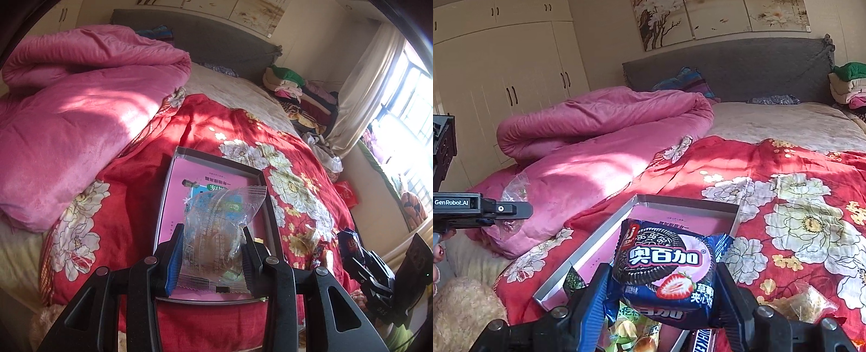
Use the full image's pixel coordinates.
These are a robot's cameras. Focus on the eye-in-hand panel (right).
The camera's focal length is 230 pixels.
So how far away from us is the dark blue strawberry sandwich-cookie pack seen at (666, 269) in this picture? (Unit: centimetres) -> 9.5
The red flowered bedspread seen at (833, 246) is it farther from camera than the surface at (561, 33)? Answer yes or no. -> No
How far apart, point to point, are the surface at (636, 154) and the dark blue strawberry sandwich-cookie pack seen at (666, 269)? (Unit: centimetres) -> 59.8
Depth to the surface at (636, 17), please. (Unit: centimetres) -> 219.5
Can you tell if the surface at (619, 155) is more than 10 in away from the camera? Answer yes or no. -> Yes
